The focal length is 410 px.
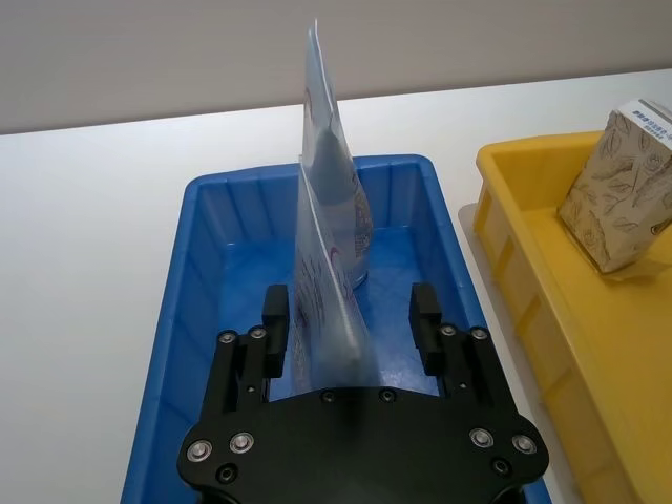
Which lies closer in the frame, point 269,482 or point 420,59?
point 269,482

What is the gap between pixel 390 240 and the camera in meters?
0.357

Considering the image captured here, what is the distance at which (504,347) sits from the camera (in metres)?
0.294

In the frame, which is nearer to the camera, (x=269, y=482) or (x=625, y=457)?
(x=269, y=482)

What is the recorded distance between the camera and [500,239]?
0.306m

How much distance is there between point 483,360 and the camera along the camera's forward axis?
5.69 inches

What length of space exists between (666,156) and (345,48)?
29.0cm

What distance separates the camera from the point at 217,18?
0.376 meters

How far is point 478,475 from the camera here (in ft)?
0.334

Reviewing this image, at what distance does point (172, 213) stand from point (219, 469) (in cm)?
32.1

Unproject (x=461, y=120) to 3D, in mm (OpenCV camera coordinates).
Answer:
(133, -140, 432)

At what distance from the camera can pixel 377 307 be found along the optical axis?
32.2 cm

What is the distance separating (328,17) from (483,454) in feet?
1.289

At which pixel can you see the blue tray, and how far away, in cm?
(200, 264), 30.5 cm

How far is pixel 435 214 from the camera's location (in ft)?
0.904

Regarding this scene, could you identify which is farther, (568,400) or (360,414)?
(568,400)

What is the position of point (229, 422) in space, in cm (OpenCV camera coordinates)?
(-3.0, 4.7, 11.5)

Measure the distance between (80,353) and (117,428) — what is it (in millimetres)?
70
